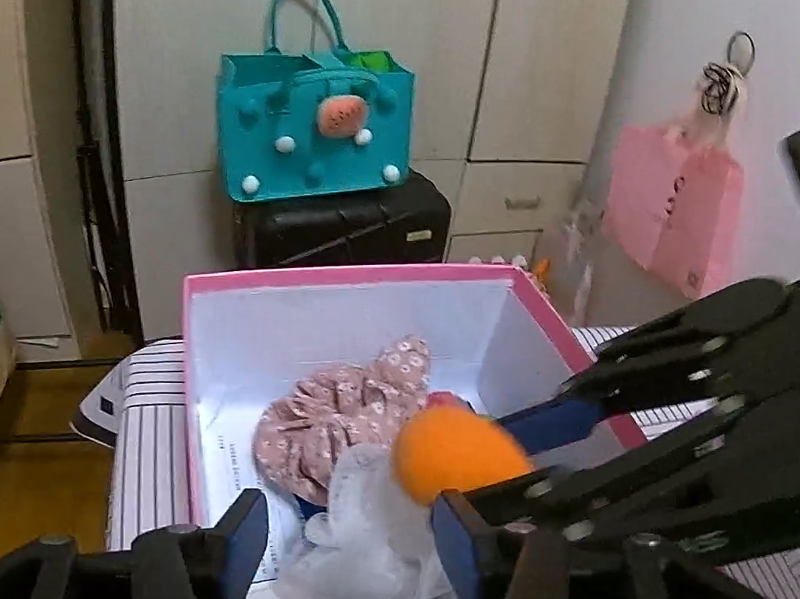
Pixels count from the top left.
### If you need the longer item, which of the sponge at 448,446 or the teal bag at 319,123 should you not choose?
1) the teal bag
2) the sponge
2

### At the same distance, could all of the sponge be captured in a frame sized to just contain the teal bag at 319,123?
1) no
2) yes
2

